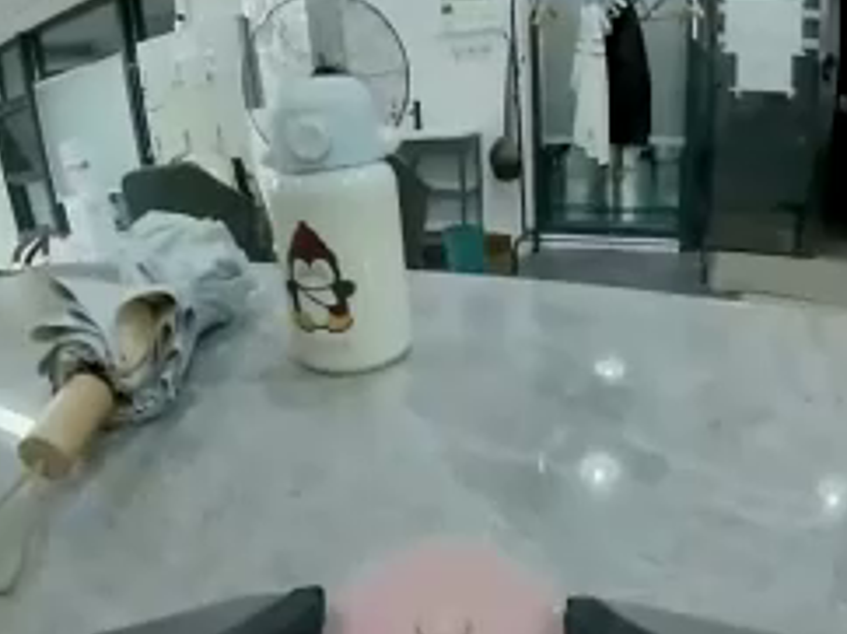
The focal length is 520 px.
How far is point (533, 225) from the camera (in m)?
3.164
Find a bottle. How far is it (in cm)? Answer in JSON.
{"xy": [337, 201], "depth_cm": 29.8}
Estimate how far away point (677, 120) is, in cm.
277.3
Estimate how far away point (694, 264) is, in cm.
283.8
